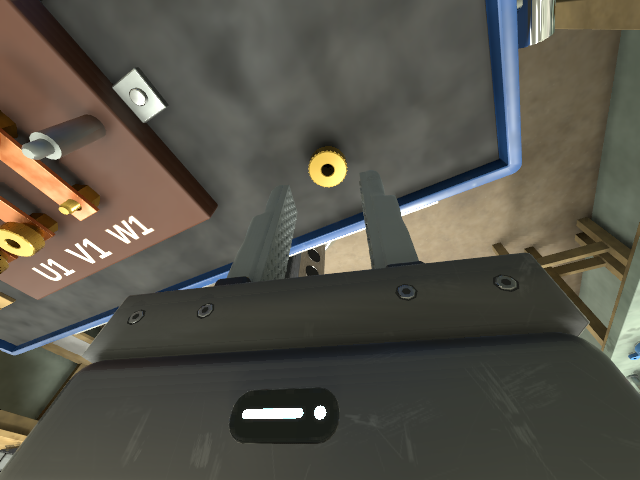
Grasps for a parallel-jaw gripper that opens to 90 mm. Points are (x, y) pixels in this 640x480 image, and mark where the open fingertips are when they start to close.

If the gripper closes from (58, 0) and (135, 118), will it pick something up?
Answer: No

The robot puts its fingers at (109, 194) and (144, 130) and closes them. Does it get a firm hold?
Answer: No

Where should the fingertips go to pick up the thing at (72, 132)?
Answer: [[25, 126], [128, 143]]

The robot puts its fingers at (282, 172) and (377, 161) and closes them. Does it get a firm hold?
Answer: Yes

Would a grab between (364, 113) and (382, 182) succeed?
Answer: No

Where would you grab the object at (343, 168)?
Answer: [[295, 160], [361, 163]]

